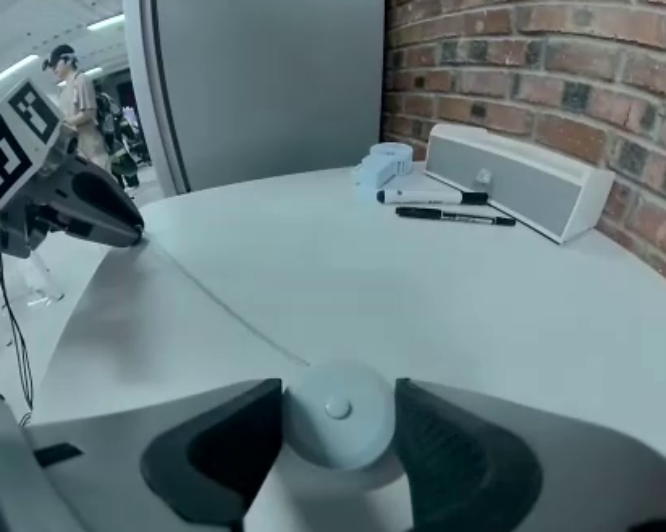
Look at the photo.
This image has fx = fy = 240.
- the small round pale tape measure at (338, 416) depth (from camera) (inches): 3.5
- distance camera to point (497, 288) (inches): 6.5
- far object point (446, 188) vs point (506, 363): point (446, 188)
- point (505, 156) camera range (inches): 9.5
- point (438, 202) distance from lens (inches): 11.1
